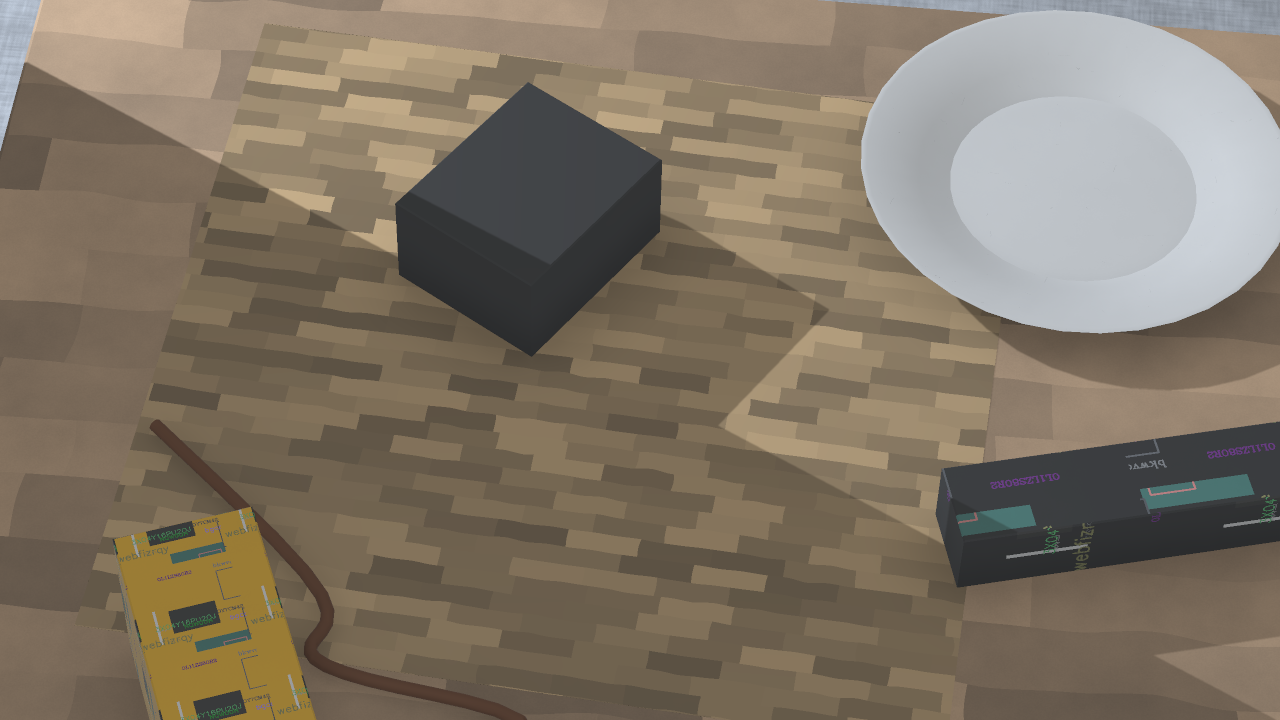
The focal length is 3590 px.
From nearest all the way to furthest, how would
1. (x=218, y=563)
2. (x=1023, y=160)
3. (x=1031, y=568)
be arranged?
(x=218, y=563) < (x=1031, y=568) < (x=1023, y=160)

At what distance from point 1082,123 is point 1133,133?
0.028 metres

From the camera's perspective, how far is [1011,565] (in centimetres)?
177.2

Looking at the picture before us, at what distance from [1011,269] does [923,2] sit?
1.445m

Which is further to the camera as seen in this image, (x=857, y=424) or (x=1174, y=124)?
(x=1174, y=124)

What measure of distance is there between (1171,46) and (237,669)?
2.206ft

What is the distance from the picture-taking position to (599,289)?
1.893 metres

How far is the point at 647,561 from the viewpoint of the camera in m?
1.786

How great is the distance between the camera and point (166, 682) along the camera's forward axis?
1.628 m

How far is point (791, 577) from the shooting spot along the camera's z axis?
5.845 feet

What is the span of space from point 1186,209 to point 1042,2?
141.2cm

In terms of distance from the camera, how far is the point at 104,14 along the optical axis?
201.6 cm

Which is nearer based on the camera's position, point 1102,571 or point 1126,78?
point 1102,571

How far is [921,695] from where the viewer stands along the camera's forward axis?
68.47 inches

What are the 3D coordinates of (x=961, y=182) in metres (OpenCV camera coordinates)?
(0.174, -0.096, 1.942)

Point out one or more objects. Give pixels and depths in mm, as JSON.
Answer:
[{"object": "box", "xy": [529, 218], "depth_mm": 1848}]

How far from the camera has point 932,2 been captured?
331.8 cm

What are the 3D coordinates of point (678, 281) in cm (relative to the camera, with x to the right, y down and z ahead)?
(2.0, -4.2, 190.0)
